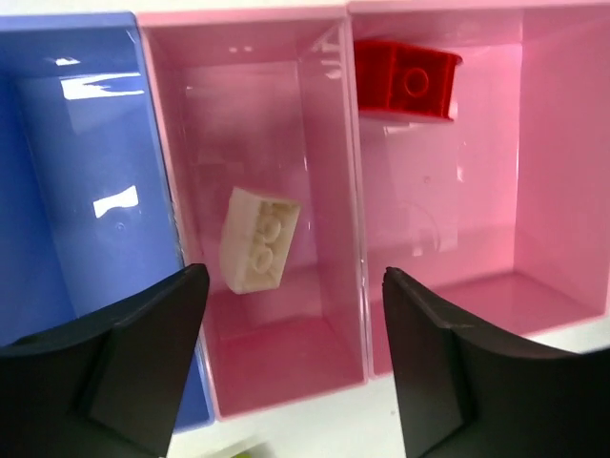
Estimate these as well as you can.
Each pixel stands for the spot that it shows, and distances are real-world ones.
How far is point (440, 212) from point (572, 93)?
0.098 m
At what distance from the camera does point (332, 46) appear?
0.154 m
When you look at this picture and think about how far things are from the camera, which would you say is nearer, point (569, 126) or point (339, 417)?
point (569, 126)
From the camera's point of view, which is nearer: point (208, 204) or point (440, 212)?
point (208, 204)
From the camera, how far is point (548, 106)?
0.227 m
What's the distance from my viewpoint to point (572, 93)?
0.211 m
